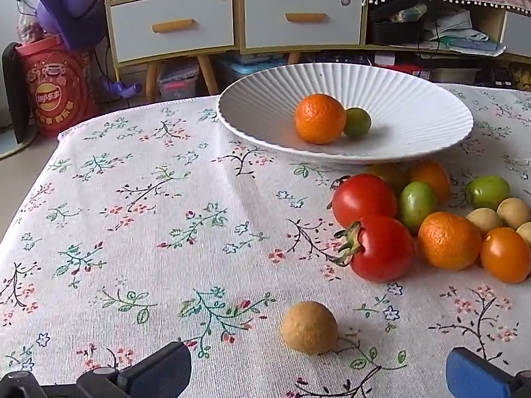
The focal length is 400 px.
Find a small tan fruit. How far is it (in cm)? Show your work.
Pixel: (308, 328)
Opposite edges: (282, 320), (337, 334)
Span in pixels = √((337 - 282)² + (334 - 320)²) = 57 px
Physical span ≈ 2.5 cm
Depth = focal length × physical span / span in pixels = 400 × 2.5 / 57 = 17.5 cm
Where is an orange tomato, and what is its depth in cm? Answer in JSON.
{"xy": [507, 258], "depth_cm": 20.3}
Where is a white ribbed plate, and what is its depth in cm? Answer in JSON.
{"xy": [418, 118], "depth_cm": 32.3}
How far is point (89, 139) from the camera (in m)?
0.34
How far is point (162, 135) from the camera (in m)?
0.34
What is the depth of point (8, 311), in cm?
18.4
